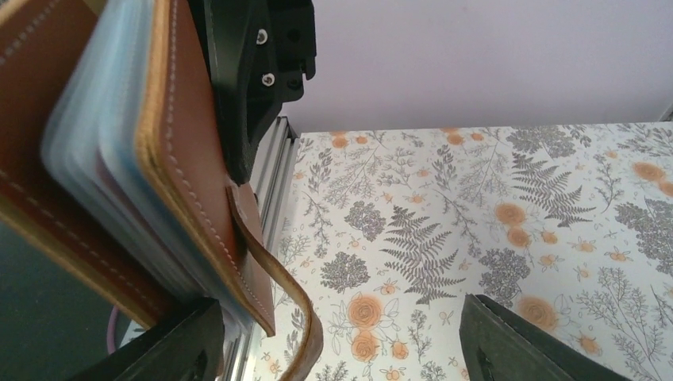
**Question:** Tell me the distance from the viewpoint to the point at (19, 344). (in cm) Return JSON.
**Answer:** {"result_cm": 40.8}

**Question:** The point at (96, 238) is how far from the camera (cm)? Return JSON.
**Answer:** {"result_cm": 6.4}

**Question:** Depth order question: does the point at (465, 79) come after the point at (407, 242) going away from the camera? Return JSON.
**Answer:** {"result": true}

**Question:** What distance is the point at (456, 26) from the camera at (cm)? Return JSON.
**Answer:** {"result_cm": 53.0}

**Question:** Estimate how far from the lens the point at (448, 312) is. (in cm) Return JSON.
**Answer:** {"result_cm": 39.6}

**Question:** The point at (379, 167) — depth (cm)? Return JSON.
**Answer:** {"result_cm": 56.8}

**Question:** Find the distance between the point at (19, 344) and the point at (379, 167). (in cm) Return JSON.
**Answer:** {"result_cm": 53.1}

